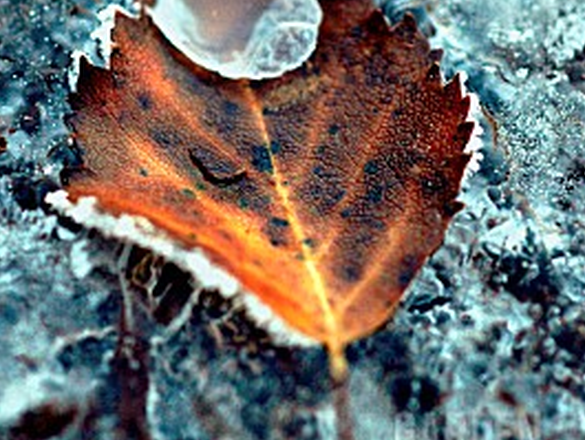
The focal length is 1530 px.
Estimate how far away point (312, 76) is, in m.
0.14
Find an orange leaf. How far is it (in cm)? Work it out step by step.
Position in the image: (281, 164)
Opposite edges: (73, 129), (458, 191)
Apparent span = sqrt((458 - 73)^2 + (191 - 129)^2) = 390 px
Actual span ≈ 3.3 cm
Depth = focal length * actual span / apparent span = 1530 * 3.3 / 390 = 12.9 cm
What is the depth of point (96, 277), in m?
0.13
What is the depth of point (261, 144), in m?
0.13
